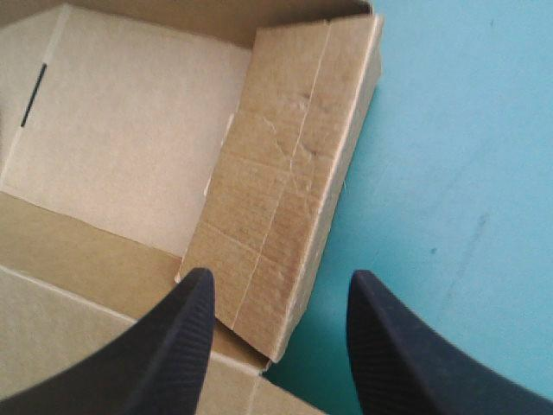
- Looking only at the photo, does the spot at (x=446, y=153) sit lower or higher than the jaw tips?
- higher
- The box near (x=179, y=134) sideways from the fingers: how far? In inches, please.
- left: 3.1 in
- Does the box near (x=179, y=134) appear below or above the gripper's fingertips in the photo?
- above
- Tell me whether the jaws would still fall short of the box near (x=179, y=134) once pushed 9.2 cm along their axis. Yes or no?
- yes
